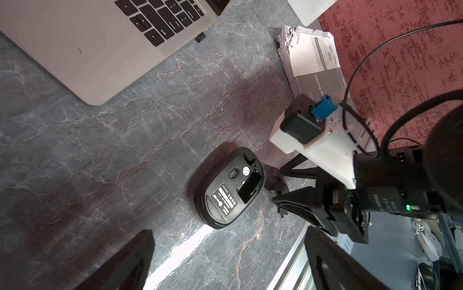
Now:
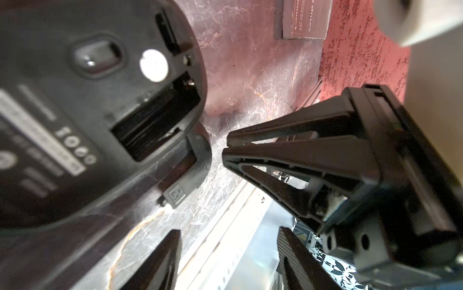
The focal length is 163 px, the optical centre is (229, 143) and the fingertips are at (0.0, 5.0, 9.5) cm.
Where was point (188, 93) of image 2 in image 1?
[257, 175]
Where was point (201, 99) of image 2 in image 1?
[261, 176]
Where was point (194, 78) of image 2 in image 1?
[257, 169]
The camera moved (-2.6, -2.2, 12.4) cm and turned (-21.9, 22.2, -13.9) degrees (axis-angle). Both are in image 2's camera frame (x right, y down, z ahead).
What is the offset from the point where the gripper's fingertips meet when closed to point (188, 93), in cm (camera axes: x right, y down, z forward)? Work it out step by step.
Match in image 1: (257, 175)
Lens distortion: small, but non-square pixels can throw off triangulation
Depth by eye ≈ 7.8 cm
Right of the camera = (x - centre x) · depth / focal length = (188 - 229) · 7.8 / 163 = -2.0 cm
Down from the camera = (y - centre y) · depth / focal length = (93 - 143) · 7.8 / 163 = -2.4 cm
From the fingertips = (right, down, depth) - fingertips = (-2.0, -2.4, 7.8) - (0.0, 5.0, 9.5) = (-2.0, -7.4, -1.7) cm
Between the fingers? no
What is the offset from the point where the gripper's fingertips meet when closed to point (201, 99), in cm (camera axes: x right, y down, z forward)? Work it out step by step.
Match in image 1: (261, 176)
Lens distortion: small, but non-square pixels can throw off triangulation
Depth by eye ≈ 8.2 cm
Right of the camera = (x - centre x) · depth / focal length = (201 - 229) · 8.2 / 163 = -1.4 cm
Down from the camera = (y - centre y) · depth / focal length = (99 - 143) · 8.2 / 163 = -2.2 cm
From the fingertips = (right, down, depth) - fingertips = (-1.4, -2.2, 8.2) - (0.0, 5.0, 9.5) = (-1.4, -7.2, -1.3) cm
Between the fingers? no
